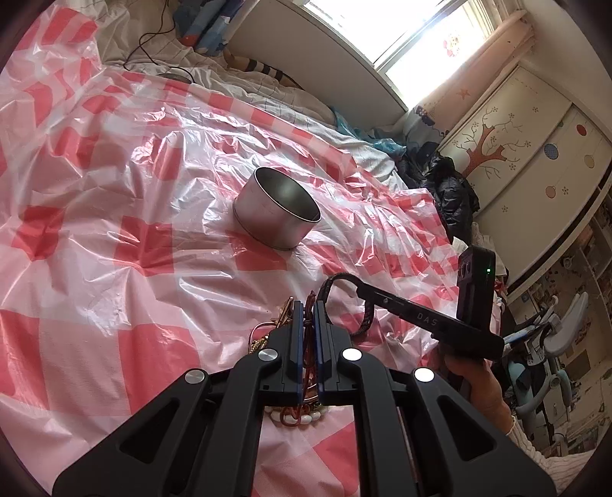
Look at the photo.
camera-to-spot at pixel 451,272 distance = 0.679 m
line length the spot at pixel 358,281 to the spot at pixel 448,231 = 0.834 m
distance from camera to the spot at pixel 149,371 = 0.100 m
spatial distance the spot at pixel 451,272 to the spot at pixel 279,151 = 0.653 m
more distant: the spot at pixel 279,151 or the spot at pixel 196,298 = the spot at pixel 279,151
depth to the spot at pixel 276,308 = 0.214 m
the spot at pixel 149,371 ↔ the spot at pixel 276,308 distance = 0.131 m
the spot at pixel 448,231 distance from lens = 0.882 m
